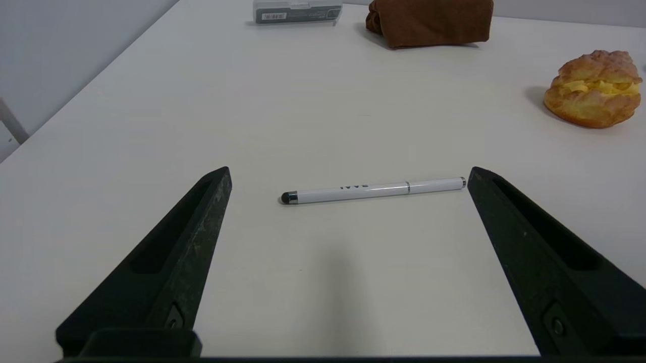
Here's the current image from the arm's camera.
The camera sees the white pen seen at (373, 190) at a depth of 23.7 centimeters.
The distance from the camera to the surface at (183, 151) comes out to 26.4 centimeters.
Between the surface at (88, 284) and the white pen seen at (373, 190), the distance is 18.5 centimeters.
The surface at (29, 246) has a depth from the camera of 19.5 centimeters.
The surface at (123, 24) and the surface at (163, 57) are 7.4 centimeters apart.
